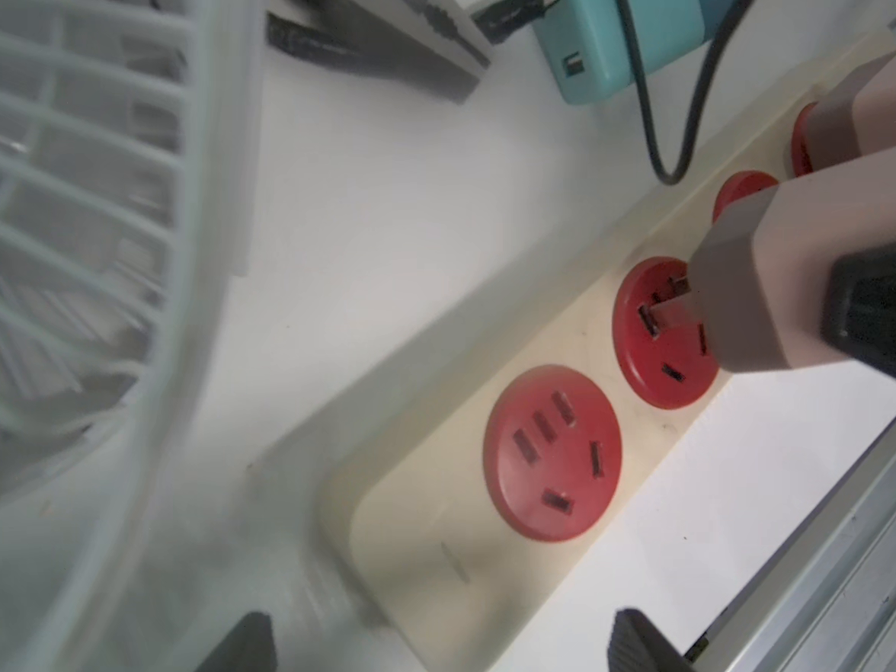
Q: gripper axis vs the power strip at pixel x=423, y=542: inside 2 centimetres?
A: Yes
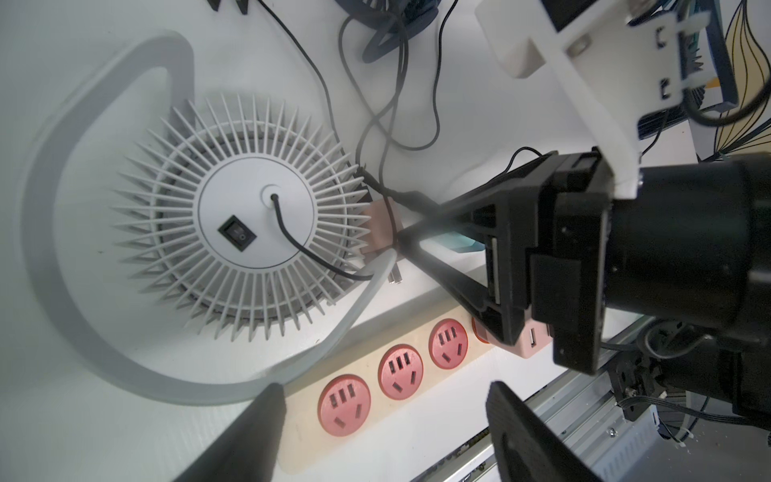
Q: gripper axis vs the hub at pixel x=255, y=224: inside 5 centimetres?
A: No
